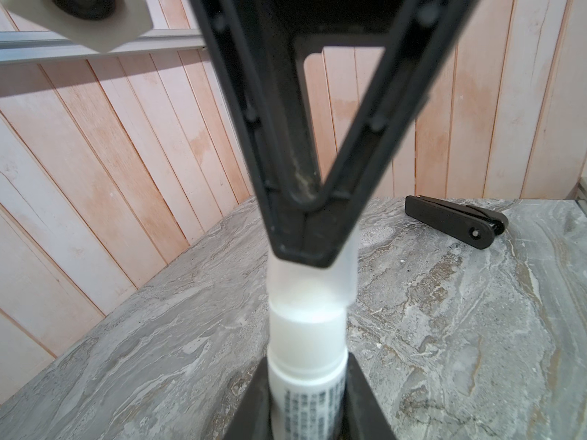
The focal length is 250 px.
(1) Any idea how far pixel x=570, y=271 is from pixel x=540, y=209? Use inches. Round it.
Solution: 6 inches
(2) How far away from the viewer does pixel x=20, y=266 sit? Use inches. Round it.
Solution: 15 inches
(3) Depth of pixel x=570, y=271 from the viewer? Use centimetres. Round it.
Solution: 29 centimetres
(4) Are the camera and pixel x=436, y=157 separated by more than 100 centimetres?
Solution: no
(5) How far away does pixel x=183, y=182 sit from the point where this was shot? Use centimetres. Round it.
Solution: 59 centimetres
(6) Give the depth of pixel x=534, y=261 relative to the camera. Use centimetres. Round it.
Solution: 31 centimetres
